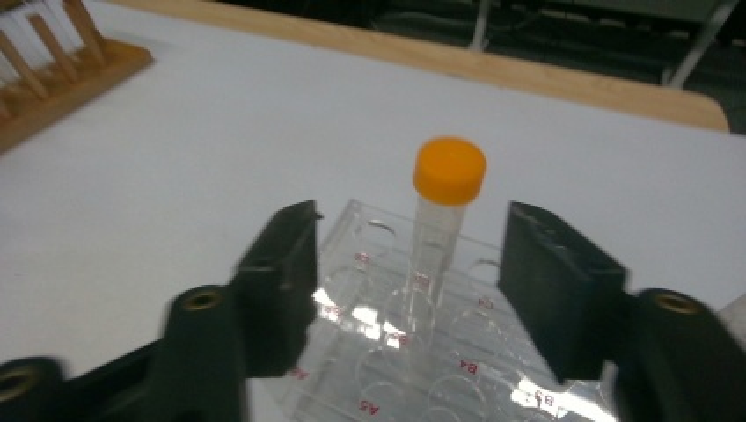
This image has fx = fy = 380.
Give the depth of the orange cap relative to the camera. No need to be exact. Tell me briefly.
=> From the lens, the orange cap is about 11 centimeters away.
Is the orange cap small enough across to fit a 0.82 centimeters opening? Answer yes or no.
=> no
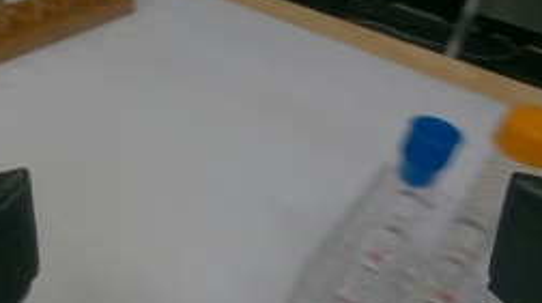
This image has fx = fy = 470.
Give the depth of the orange cap @ (536, 134) relative to the camera. No need to be exact. Tell me briefly.
=> From the lens, the orange cap @ (536, 134) is about 14 centimeters away.
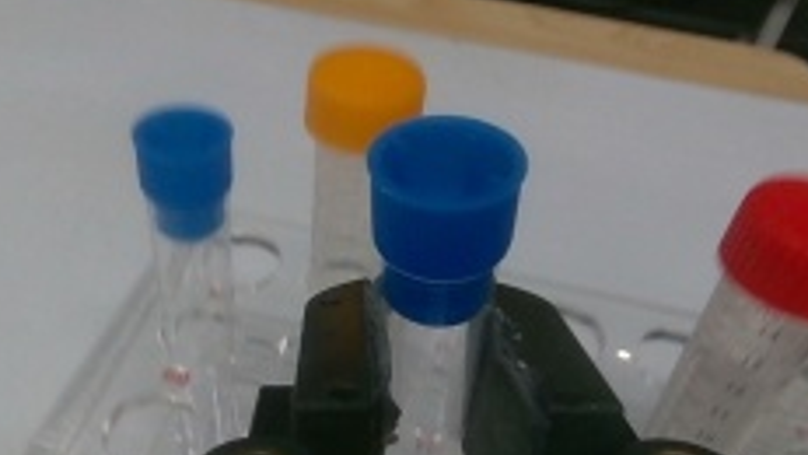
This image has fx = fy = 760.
Give the depth of the blue cap @ (183, 134) relative to the camera. No need to be exact. Tell me briefly.
=> From the lens, the blue cap @ (183, 134) is about 12 centimeters away.
